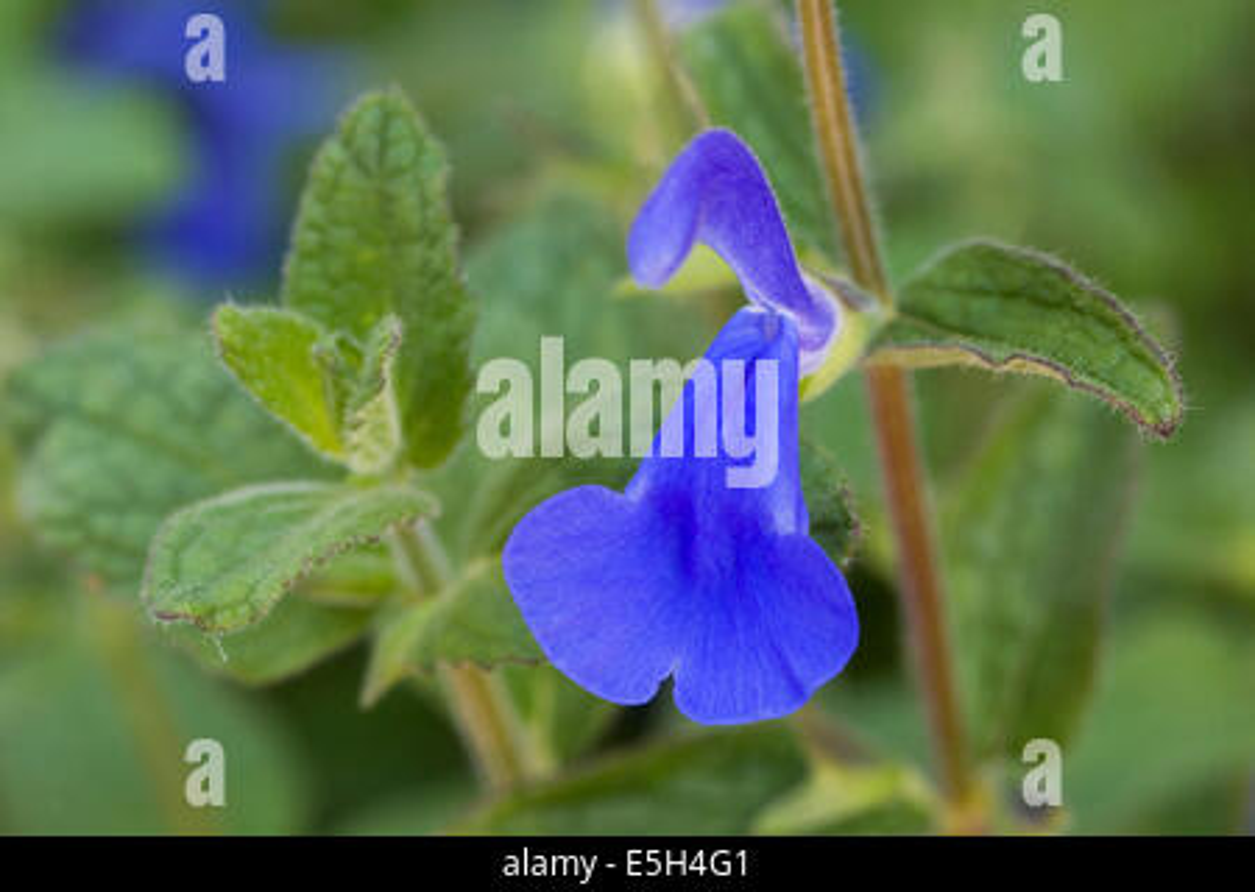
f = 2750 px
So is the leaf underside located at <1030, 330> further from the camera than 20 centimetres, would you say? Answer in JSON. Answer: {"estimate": false}
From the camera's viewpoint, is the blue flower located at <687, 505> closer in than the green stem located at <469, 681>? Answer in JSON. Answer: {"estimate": true}
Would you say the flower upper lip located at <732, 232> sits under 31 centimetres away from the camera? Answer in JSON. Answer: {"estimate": true}
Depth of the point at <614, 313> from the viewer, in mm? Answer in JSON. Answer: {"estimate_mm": 159}
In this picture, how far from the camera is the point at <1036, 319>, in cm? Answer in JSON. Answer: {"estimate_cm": 13.2}
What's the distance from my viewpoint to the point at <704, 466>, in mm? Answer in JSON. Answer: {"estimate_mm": 123}
